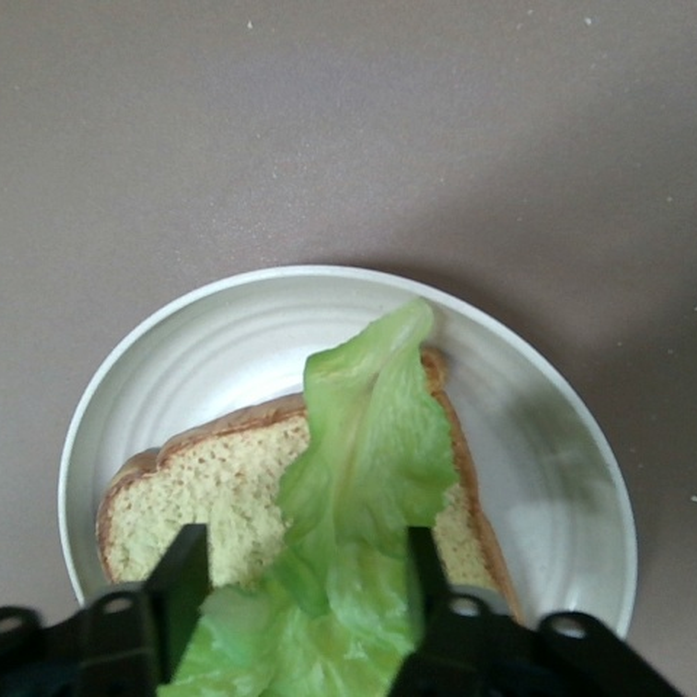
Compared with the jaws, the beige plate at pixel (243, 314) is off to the left.
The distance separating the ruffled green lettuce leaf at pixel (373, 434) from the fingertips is 4.3 cm.
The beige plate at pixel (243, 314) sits 19.2 cm from the camera.
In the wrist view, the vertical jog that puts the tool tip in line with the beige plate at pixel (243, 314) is 6.8 cm up.
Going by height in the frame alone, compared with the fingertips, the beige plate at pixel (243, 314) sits higher.
